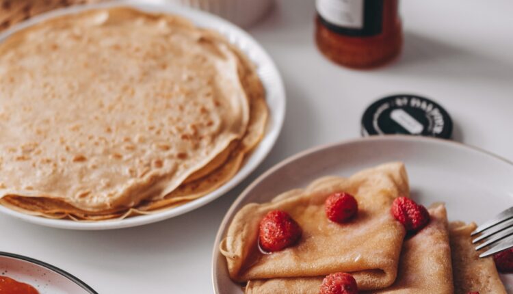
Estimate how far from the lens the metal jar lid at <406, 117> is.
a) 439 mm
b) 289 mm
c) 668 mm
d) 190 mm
c
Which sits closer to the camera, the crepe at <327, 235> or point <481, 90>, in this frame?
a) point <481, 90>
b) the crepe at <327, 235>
b
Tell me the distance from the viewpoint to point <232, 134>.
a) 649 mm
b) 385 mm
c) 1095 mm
a
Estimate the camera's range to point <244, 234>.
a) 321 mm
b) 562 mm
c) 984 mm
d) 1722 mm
b
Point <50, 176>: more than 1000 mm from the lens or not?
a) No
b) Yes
a
